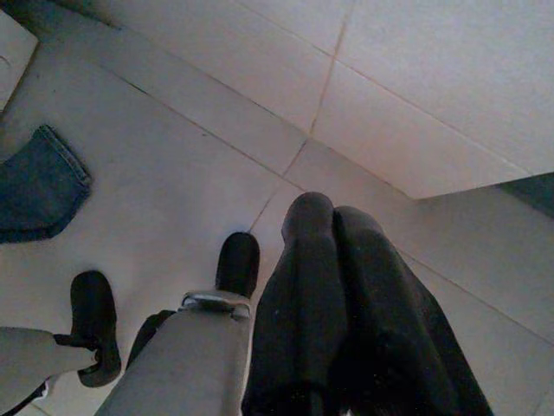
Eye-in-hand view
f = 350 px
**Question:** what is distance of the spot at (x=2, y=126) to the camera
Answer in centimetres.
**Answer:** 63.9 cm

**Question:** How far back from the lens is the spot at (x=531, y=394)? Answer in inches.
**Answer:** 24.5 in

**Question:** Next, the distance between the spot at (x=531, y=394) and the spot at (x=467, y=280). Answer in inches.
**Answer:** 8.9 in

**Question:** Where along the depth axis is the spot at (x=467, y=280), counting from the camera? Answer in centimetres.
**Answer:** 63.6 cm

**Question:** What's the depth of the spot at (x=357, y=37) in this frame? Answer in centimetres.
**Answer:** 29.9 cm

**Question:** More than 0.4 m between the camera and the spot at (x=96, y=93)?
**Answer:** Yes

